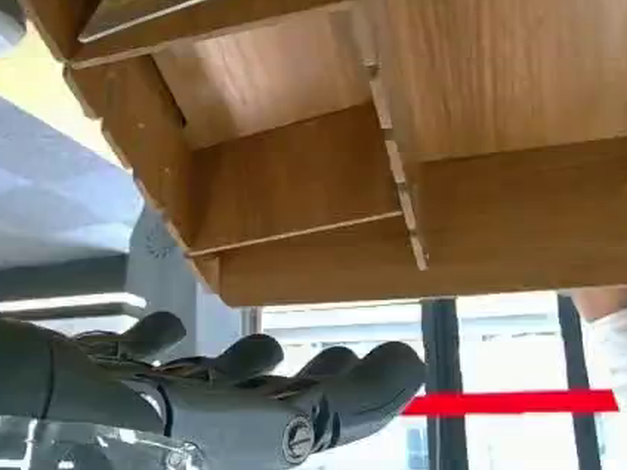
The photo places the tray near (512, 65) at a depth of 25 centimetres.
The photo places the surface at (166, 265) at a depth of 143 centimetres.
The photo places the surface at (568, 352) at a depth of 359 centimetres.
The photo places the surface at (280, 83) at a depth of 26 centimetres.
